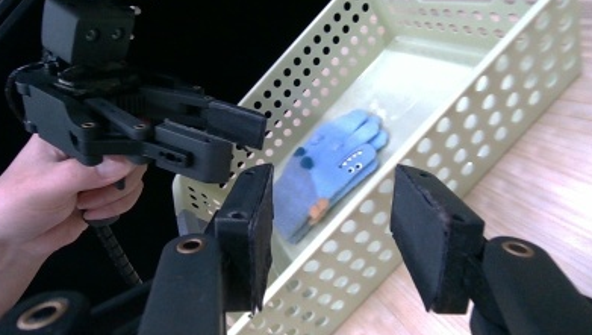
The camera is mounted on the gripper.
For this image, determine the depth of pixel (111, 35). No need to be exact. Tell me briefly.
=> Maybe 20 cm.
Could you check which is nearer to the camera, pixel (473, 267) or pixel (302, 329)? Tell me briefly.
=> Pixel (473, 267), it seems.
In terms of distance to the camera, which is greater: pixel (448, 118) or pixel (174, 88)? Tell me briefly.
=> I'd go with pixel (174, 88).
